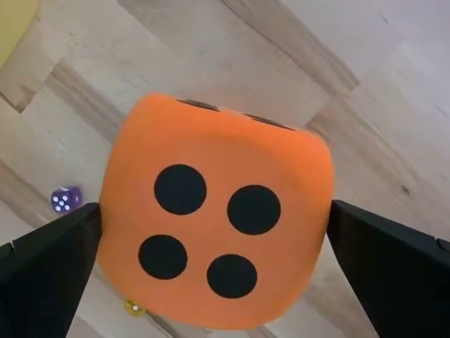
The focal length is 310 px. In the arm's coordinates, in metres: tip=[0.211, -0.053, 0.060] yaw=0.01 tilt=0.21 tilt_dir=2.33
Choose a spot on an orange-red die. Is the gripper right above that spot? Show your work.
Orange-red die: pixel (217, 187)
Spot straight below the gripper: (219, 221)
Error right in the image ≈ 0.000 m
Error up in the image ≈ 0.014 m
Image right, in the arm's axes = (cos(yaw), sin(yaw)) = (cos(0.01), sin(0.01)) = (1.000, 0.010)
Image up, in the arm's axes = (-sin(yaw), cos(yaw)) = (-0.010, 1.000)
Move = error right · image right + error up · image up = 0.000 · (1.000, 0.010) + 0.014 · (-0.010, 1.000) = (0.000, 0.014) m
New position = tip + move = (0.211, -0.053) + (0.000, 0.014) = (0.211, -0.039) m
Distance to move = √(0.000² + 0.014²) = 0.014 m
Lined up (within 0.02 m)? 0.014 < 0.02, so yes
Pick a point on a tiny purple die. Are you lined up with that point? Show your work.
Tiny purple die: pixel (66, 196)
Spot straight below the gripper: (219, 221)
Error right in the image ≈ -0.093 m
Error up in the image ≈ -0.013 m, after correcting for the viewing angle (in raw pixels, the point is above the landing spot)
Image right, in the arm's axes = (cos(yaw), sin(yaw)) = (cos(0.01), sin(0.01)) = (1.000, 0.010)
Image up, in the arm's axes = (-sin(yaw), cos(yaw)) = (-0.010, 1.000)
Move = error right · image right + error up · image up = -0.093 · (1.000, 0.010) + (-0.013) · (-0.010, 1.000) = (-0.093, -0.014) m
New position = tip + move = (0.211, -0.053) + (-0.093, -0.014) = (0.118, -0.067) m
Distance to move = √((-0.093)² + (-0.014)²) = 0.094 m
Lined up (within 0.02 m)? 0.094 ≥ 0.02, so no
